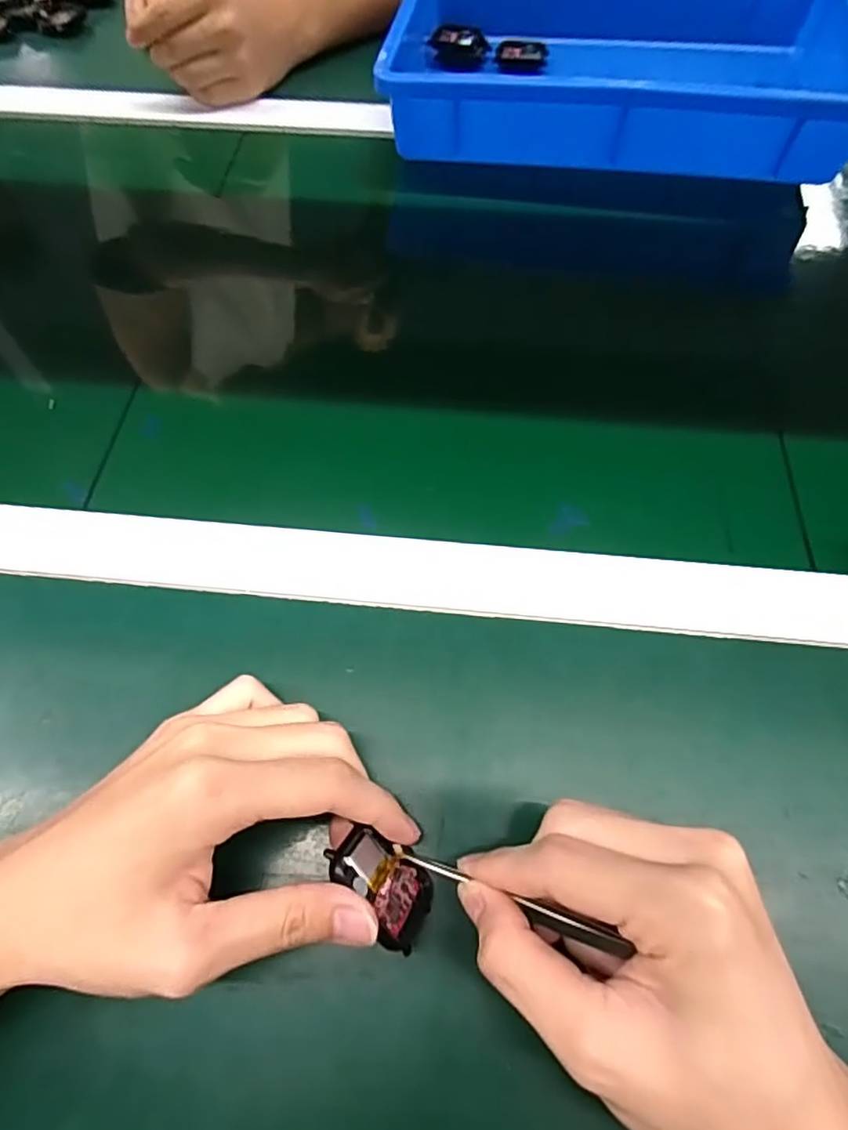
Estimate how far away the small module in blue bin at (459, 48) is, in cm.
56.1
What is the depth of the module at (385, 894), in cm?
24.0
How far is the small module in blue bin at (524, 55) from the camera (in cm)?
55.9
